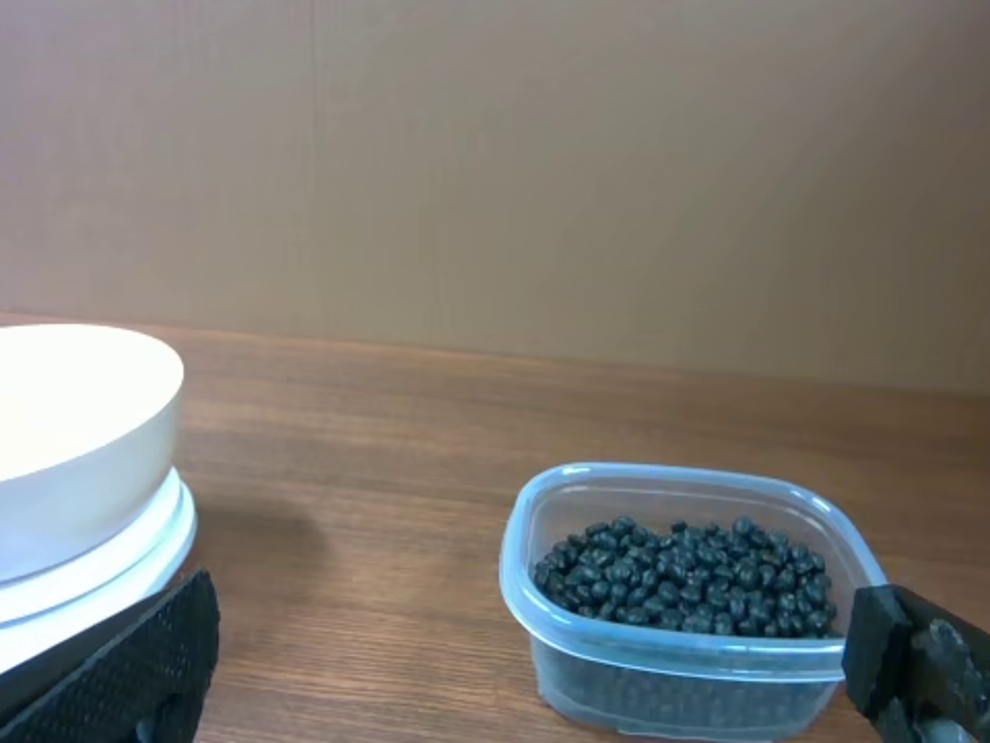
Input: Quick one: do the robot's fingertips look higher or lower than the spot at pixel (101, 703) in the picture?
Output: Higher
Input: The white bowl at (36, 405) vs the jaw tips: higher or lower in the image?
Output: Higher
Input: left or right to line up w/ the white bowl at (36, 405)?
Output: Left
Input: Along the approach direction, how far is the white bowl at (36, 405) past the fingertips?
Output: 26.0 centimetres
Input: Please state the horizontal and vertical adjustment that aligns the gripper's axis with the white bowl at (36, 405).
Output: 29.0 centimetres to the left; 10.3 centimetres down
